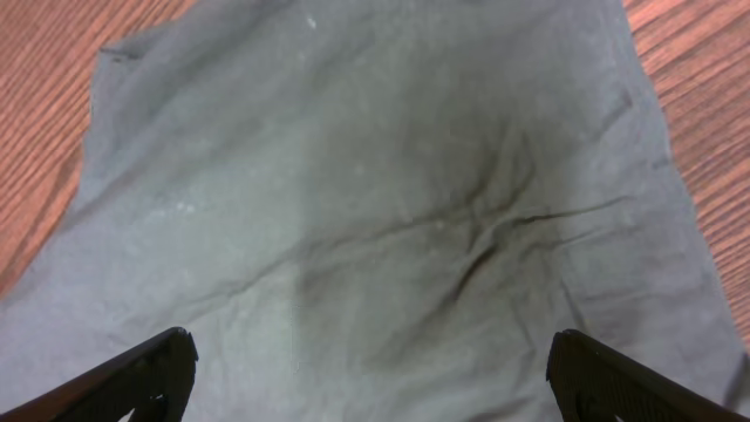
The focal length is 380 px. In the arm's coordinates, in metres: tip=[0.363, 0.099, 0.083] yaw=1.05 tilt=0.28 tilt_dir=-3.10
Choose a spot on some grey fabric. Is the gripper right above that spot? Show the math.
Grey fabric: pixel (383, 199)
Where the gripper would land: (401, 246)
Gap right in the picture ≈ -0.008 m
Gap up in the picture ≈ 0.023 m
Picture right, in the arm's axes = (cos(yaw), sin(yaw)) = (cos(1.05), sin(1.05)) = (0.498, 0.867)
Picture up, in the arm's axes = (-sin(yaw), cos(yaw)) = (-0.867, 0.498)
Move = gap right * picture right + gap up * picture up = -0.008 * (0.498, 0.867) + 0.023 * (-0.867, 0.498) = (-0.024, 0.005) m
Target = tip + move = (0.363, 0.099) + (-0.024, 0.005) = (0.339, 0.104) m
Length of the move = sqrt((-0.024)^2 + 0.005^2) = 0.025 m
Lined up (within 0.02 m)? 0.025 >= 0.02, so no
